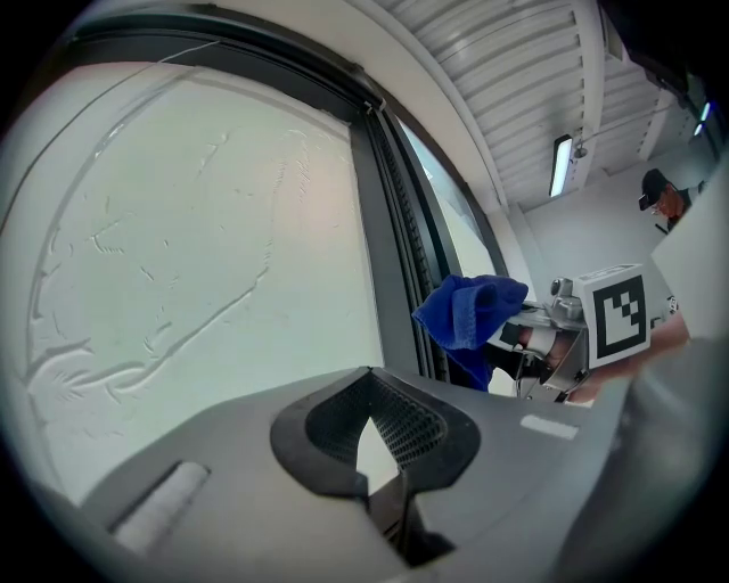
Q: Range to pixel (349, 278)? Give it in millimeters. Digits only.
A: 225
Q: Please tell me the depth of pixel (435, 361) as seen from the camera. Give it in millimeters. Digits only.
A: 181
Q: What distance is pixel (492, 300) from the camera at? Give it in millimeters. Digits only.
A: 132
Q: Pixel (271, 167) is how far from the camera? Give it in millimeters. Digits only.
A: 184
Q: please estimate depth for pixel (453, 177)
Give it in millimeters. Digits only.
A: 1504
